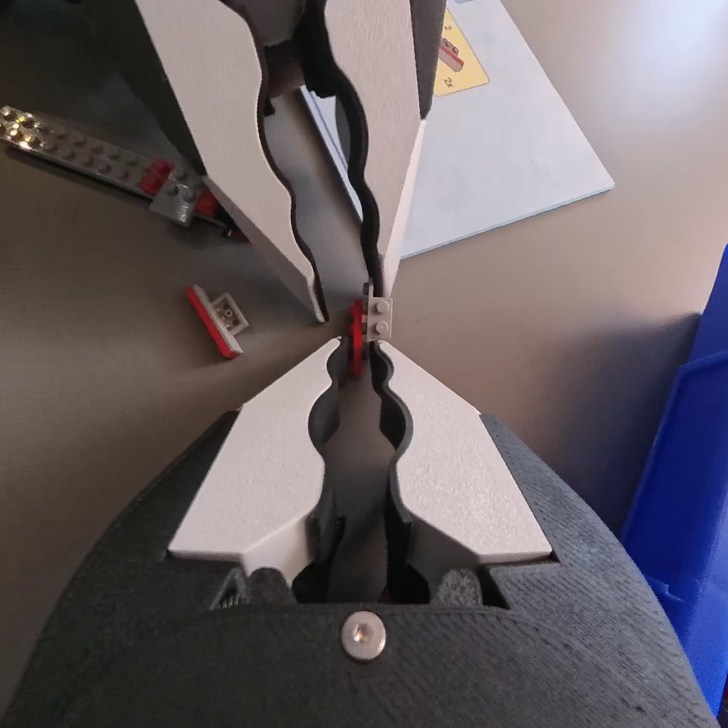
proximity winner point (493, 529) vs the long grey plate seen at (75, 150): point (493, 529)
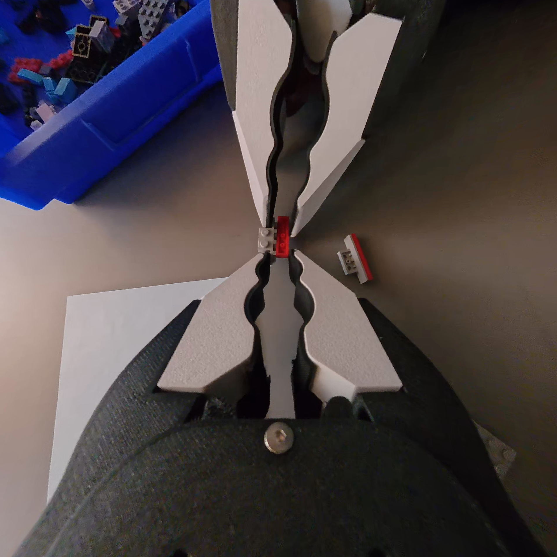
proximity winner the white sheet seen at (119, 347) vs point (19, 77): white sheet seen at (119, 347)
